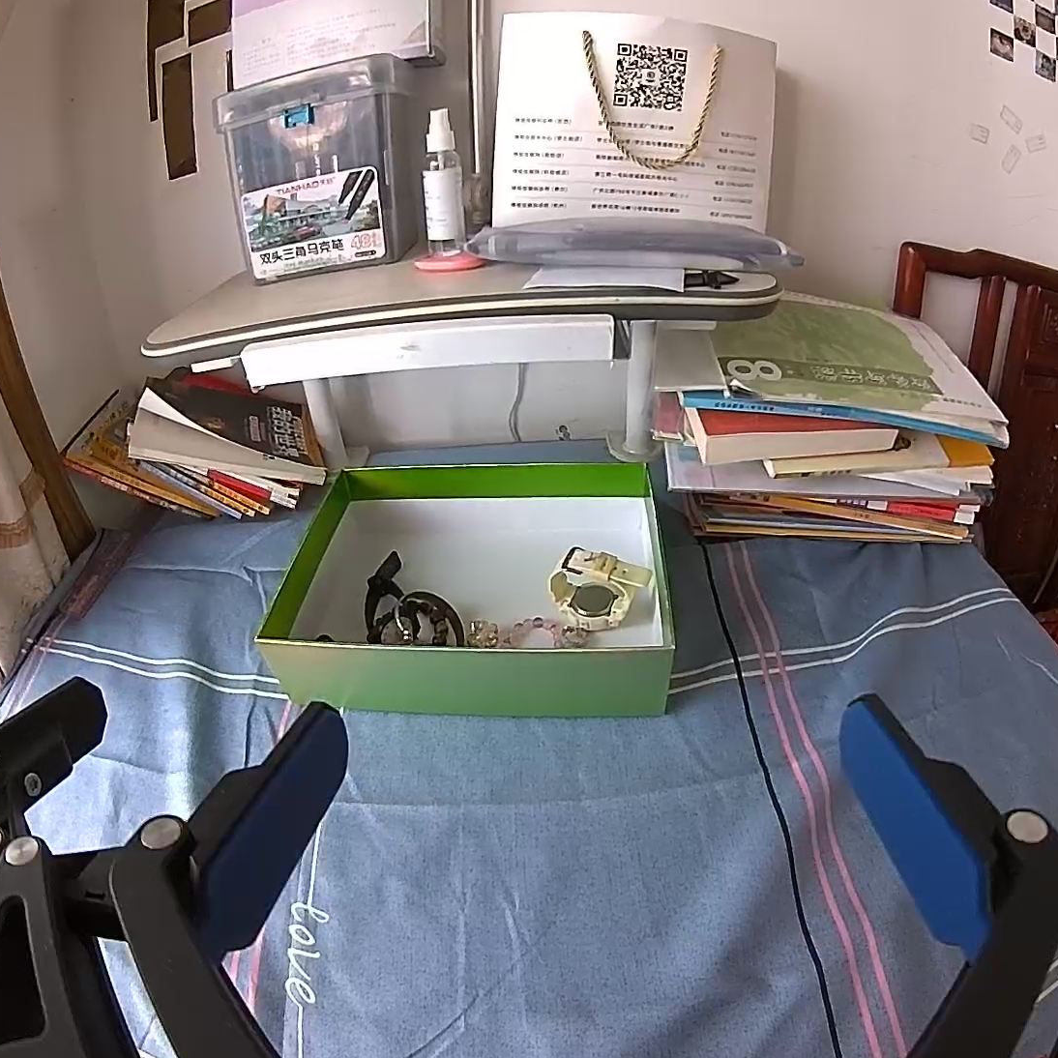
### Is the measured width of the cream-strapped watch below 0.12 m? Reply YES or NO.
YES

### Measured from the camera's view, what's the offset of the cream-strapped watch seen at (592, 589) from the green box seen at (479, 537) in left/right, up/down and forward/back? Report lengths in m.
right: 0.103 m, then down: 0.041 m, then back: 0.067 m

